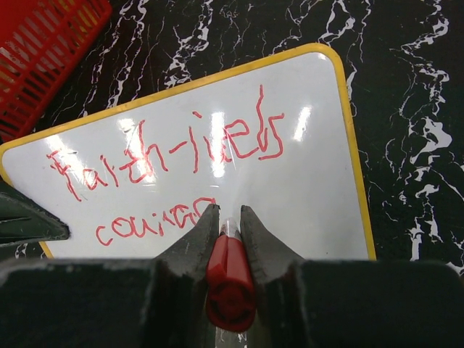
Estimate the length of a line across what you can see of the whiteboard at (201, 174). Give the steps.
Physical size ≈ 28.5 cm
Opposite edges: (37, 203), (356, 148)
Apparent size = sqrt((356 - 37)^2 + (203 - 148)^2) = 324 px
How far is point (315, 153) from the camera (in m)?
0.219
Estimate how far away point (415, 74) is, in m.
0.332
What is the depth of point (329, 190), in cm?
22.5
